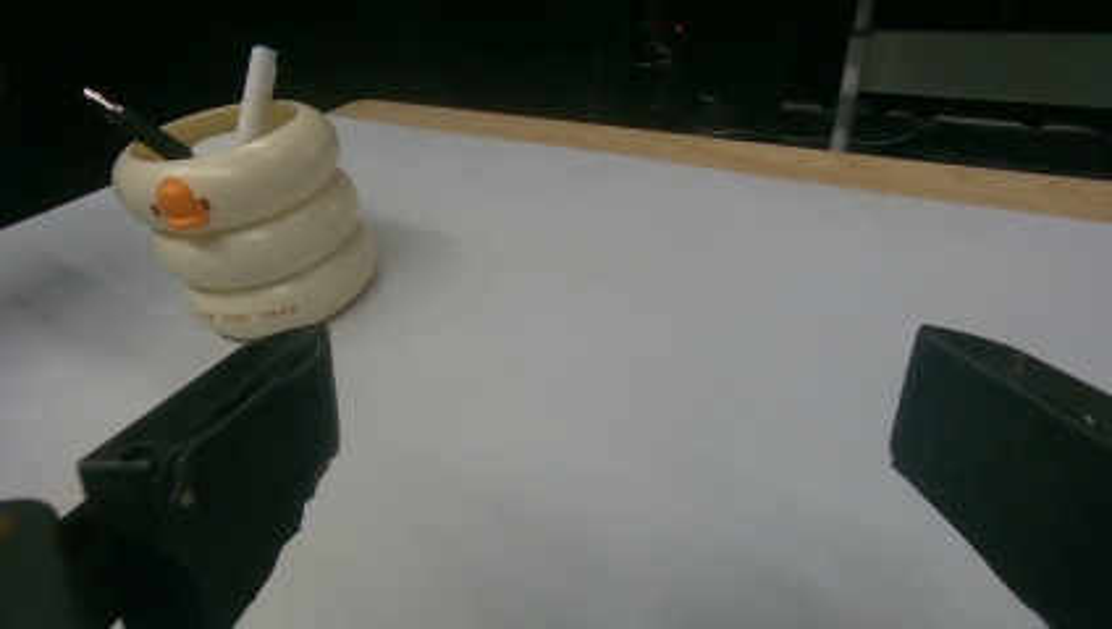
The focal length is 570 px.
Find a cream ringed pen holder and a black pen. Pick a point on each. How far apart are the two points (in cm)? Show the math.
Cream ringed pen holder: at (247, 208), depth ≈ 25.2 cm
Black pen: at (169, 145), depth ≈ 27.4 cm
Gap in the image plane ≈ 6.1 cm
Depth gap = 27.4 − 25.2 = 2.2 cm
Straight-line distance = √(gap in the image plane² + depth gap²) = √(6.1² + 2.2²) = 6.5 cm
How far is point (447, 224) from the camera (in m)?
0.379
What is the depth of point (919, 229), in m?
0.310
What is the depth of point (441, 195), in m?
0.416
